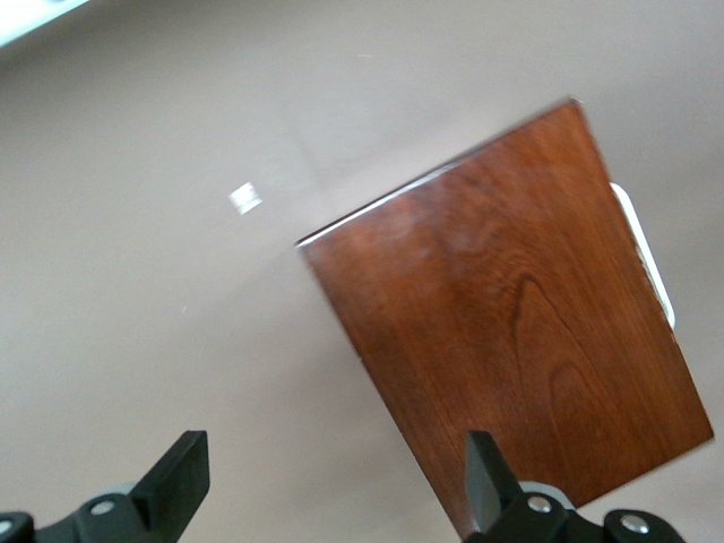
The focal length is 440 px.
Question: what depth is the spot at <380, 183> at
Answer: 56.0 centimetres

Question: what depth is the spot at <66, 166> at
Answer: 53.7 centimetres

Question: what depth is the spot at <131, 387> at
Answer: 58.3 centimetres

Question: what depth is the spot at <189, 264> at
Answer: 56.2 centimetres

Question: what depth is the spot at <337, 526> at
Answer: 62.7 centimetres

